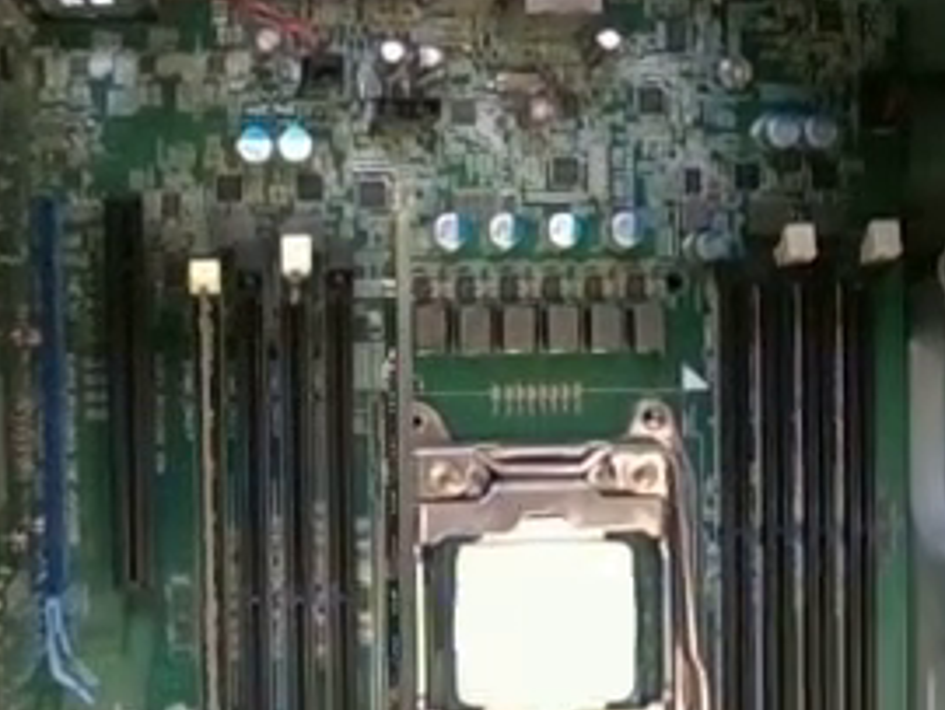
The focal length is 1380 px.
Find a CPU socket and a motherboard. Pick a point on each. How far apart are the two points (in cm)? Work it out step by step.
CPU socket: at (565, 683), depth ≈ 32.2 cm
Motherboard: at (75, 424), depth ≈ 32.2 cm
Gap across the image ≈ 12.9 cm
Depth gap = 32.2 - 32.2 = 0.0 cm
Straight-line distance = sqrt(gap across the image^2 + depth gap^2) = sqrt(12.9^2 + 0.0^2) = 12.9 cm
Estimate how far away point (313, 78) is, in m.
0.313
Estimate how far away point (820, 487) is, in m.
0.329
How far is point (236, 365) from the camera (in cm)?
32.0
